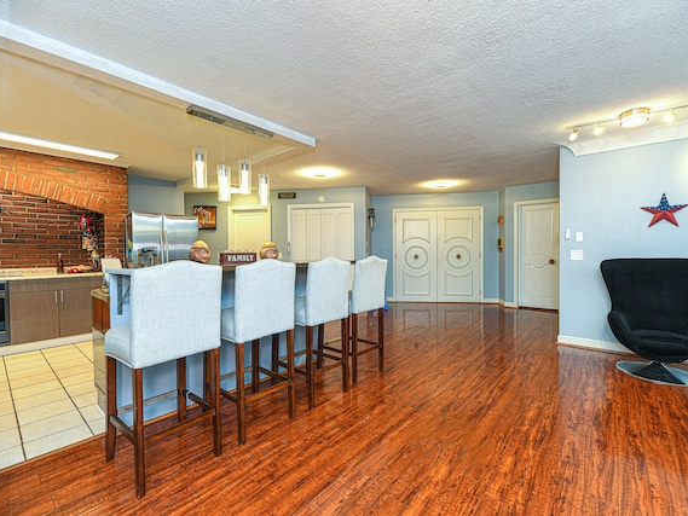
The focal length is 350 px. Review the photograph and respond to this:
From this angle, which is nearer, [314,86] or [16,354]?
[314,86]

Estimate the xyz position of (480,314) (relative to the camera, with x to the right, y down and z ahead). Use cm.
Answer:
(237, 98, 599)

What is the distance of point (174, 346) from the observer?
185cm

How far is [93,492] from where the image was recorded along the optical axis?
1747mm

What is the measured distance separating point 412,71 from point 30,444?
131 inches

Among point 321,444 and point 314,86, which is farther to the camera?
point 314,86

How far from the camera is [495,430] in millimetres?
2168

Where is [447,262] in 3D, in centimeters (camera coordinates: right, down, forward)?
(221, 10, 735)

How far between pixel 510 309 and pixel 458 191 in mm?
2556

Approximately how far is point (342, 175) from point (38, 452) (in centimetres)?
465

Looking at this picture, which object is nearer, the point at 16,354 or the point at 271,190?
the point at 16,354

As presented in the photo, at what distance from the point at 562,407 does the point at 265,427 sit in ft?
6.84

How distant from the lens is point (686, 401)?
8.19 ft

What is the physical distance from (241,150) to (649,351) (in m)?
4.56

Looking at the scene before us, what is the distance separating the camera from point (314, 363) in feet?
11.1

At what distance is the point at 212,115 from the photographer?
9.50 ft

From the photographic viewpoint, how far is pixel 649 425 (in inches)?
85.4

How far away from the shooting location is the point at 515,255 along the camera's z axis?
6442mm

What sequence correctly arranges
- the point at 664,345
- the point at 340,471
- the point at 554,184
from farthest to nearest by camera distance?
the point at 554,184 > the point at 664,345 > the point at 340,471

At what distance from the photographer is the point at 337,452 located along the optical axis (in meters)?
2.00

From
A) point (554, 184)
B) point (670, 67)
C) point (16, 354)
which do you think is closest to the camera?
point (670, 67)

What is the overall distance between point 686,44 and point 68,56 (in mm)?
3621

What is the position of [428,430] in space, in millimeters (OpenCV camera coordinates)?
(538, 1091, 2197)
